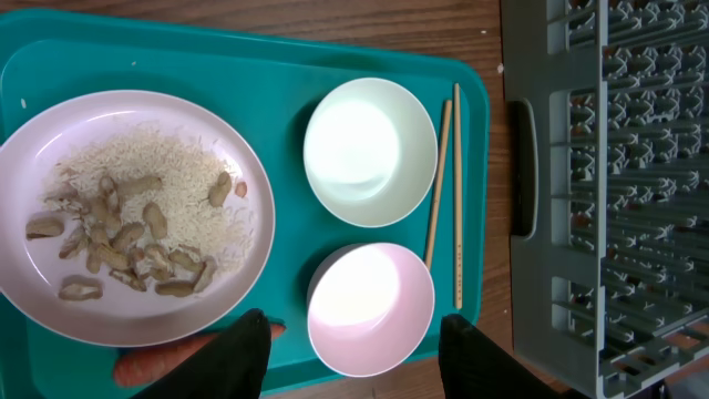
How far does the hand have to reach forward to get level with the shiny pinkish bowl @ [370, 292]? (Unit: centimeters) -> 20.7 centimeters.
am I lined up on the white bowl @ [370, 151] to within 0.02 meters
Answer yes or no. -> No.
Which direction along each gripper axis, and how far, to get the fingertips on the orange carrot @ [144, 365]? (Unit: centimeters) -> 15.6 centimeters left, then 15.4 centimeters down, then 11.2 centimeters forward.
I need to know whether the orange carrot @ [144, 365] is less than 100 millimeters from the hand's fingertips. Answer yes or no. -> No.
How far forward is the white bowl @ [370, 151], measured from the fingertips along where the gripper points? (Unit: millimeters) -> 251 millimeters.
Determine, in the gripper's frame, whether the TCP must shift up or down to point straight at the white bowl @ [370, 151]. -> Down.
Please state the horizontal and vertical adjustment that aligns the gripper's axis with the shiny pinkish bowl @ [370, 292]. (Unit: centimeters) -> 1.5 centimeters right, then 16.4 centimeters down.
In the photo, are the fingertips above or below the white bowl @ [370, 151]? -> Below.
